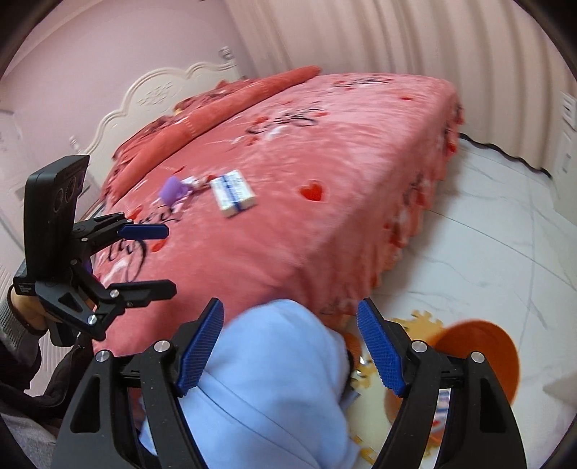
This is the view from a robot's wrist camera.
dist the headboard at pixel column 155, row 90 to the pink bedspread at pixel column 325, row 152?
2.128 metres
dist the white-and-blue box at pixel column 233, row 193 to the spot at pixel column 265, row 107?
0.815 metres
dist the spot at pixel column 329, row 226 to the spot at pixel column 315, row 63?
1.952 metres
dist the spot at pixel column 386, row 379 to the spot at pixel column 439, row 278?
0.776 metres
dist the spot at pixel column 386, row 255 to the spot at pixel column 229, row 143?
0.614 metres
